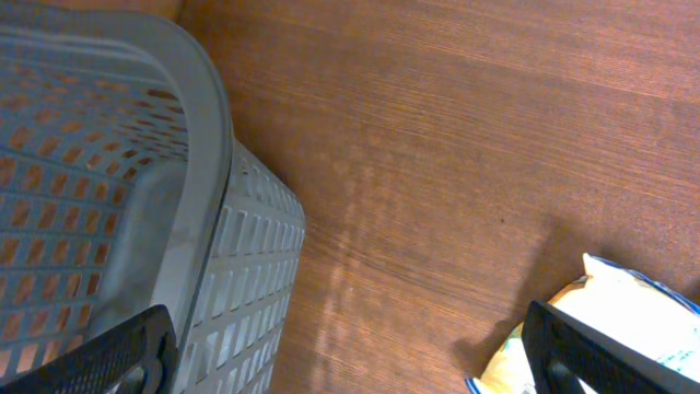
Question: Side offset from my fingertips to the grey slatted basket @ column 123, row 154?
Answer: left 0.251 metres

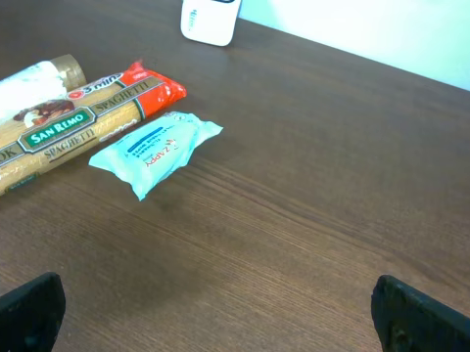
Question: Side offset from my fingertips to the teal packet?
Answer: left 0.068 metres

